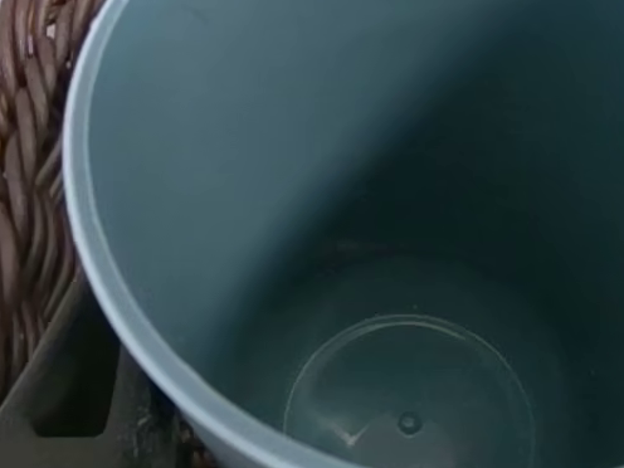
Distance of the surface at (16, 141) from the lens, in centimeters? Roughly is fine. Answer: 16 cm.
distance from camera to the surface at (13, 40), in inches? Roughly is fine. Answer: 6 in.
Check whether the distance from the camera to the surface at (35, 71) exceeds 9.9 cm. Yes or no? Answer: Yes.
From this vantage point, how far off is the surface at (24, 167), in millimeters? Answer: 156 mm.
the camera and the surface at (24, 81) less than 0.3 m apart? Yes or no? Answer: Yes.
